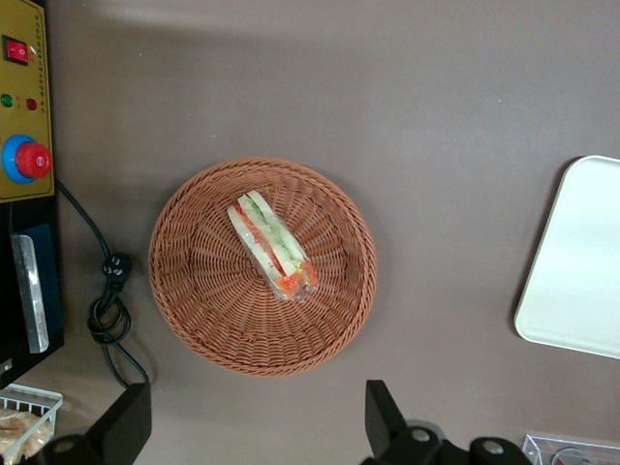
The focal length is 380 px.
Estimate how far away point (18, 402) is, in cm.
56.7
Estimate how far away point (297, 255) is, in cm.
40.9
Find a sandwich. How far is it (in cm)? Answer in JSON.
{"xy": [273, 247], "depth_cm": 42.1}
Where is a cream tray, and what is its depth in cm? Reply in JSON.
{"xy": [581, 263], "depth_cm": 51.4}
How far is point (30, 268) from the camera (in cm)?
44.2
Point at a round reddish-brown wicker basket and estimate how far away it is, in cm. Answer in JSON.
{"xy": [195, 292], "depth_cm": 53.2}
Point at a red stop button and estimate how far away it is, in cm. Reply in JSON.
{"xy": [35, 161], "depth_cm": 45.9}
